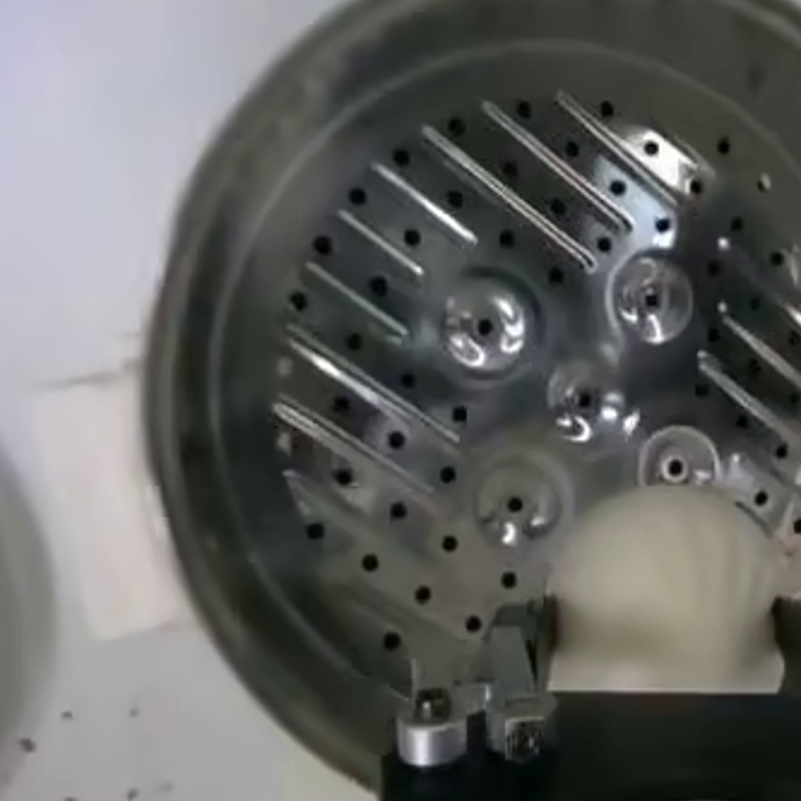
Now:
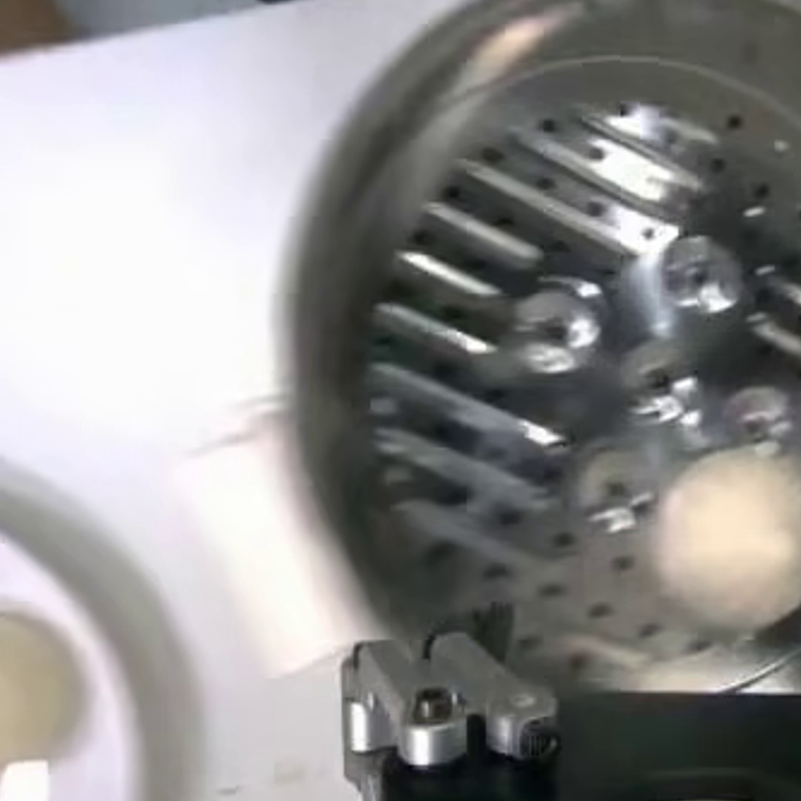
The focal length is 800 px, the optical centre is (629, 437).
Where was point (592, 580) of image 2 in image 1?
[473, 591]
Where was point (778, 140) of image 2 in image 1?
[764, 175]
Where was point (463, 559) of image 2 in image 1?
[336, 542]
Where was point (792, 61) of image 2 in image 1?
[793, 97]
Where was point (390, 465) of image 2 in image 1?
[283, 430]
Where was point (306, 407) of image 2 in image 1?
[188, 354]
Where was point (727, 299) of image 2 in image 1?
[676, 329]
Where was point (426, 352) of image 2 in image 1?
[341, 320]
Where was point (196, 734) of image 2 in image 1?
[42, 653]
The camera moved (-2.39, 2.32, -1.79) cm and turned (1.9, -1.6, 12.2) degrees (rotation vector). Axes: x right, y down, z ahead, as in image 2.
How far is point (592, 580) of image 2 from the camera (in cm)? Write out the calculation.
Match in image 1: (473, 591)
Lens distortion: small
With the camera's turn undone = (473, 591) rotated by (-1.9, 1.6, -12.2) degrees = (534, 645)
Shift in y = 645 − 580 = 65 px
Pixels from centre = 645 − 437 = 208 px
Depth = (focal length × move down − pixels from centre × move ahead) / shift = (800 × 2.32 − 208 × (-1.79)) / 65 = (1856 − (-372.32)) / 65 = 2228.32 / 65 = 34.3 cm
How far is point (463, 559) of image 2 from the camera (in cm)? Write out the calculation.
Match in image 1: (336, 542)
Lens distortion: small
With the camera's turn undone = (336, 542) rotated by (-1.9, 1.6, -12.2) degrees = (391, 625)
Shift in x = 391 − 463 = -72 px
Pixels from centre = 391 − 629 = -238 px
Depth = (focal length × move right − pixels from centre × move ahead) / shift = (800 × (-2.39) − (-238) × (-1.79)) / (-72) = (-1912 − 426.02) / (-72) = -2338.02 / (-72) = 32.5 cm
